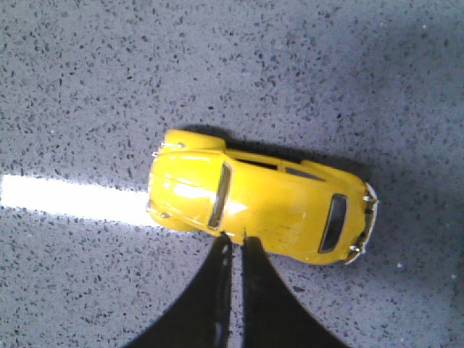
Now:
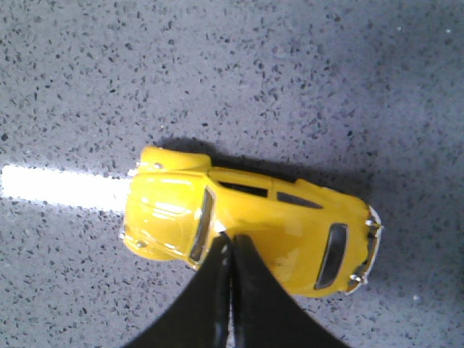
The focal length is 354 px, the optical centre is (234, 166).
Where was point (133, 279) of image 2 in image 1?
[144, 248]
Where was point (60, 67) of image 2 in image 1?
[83, 56]
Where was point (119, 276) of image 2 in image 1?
[131, 246]
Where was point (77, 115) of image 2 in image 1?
[98, 99]
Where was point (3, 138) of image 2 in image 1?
[29, 120]
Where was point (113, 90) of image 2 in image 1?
[130, 77]
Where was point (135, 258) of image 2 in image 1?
[147, 229]
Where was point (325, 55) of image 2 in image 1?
[317, 47]
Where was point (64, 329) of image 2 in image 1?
[80, 295]
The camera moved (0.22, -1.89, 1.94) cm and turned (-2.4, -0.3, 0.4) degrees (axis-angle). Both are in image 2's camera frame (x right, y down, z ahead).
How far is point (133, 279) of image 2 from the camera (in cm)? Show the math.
Same point in image 1: (144, 248)
Lens distortion: small
Corrected for the turn = (144, 248) rotated by (2.4, 0.3, -0.4) degrees = (147, 233)
Parallax in y = 233 - 279 = -46 px
Pixels from centre = 233 - 166 = 67 px
Depth = (focal length · move down - pixels from centre · move ahead) / parallax = (354 · (-1.89) - 67 · 1.94) / (-46) = (-669.06 - 129.98) / (-46) = -799.04 / (-46) = 17.4 cm
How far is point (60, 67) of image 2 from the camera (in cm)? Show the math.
Same point in image 1: (83, 56)
Lens distortion: small
Corrected for the turn = (83, 56) rotated by (2.4, 0.3, -0.4) degrees = (82, 41)
Parallax in y = 41 - 67 = -26 px
Pixels from centre = 41 - 166 = -125 px
Depth = (focal length · move down - pixels from centre · move ahead) / parallax = (354 · (-1.89) - (-125) · 1.94) / (-26) = (-669.06 - (-242.5)) / (-26) = -426.56 / (-26) = 16.4 cm
